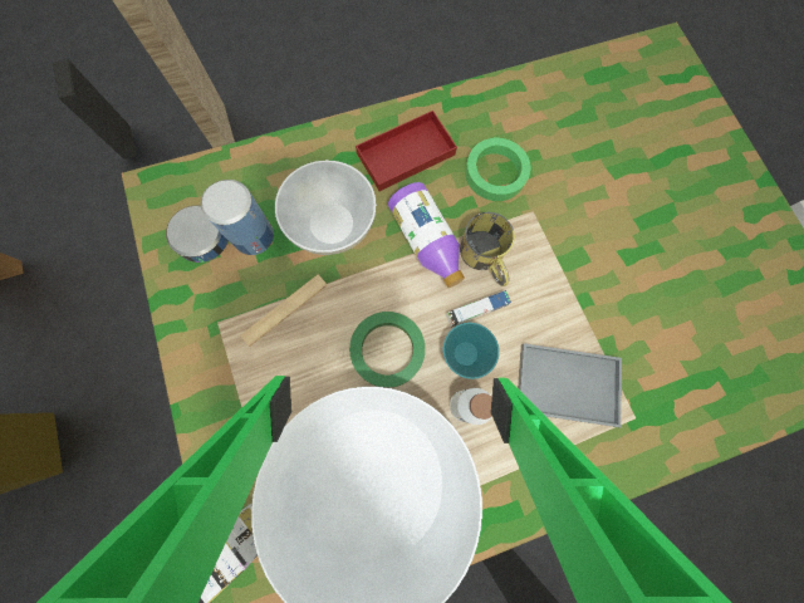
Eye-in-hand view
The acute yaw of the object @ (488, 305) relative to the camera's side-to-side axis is 21°.
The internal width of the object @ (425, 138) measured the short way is 7.8 centimeters.
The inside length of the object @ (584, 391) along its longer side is 14.0 centimeters.
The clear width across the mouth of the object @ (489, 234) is 6.8 centimeters.
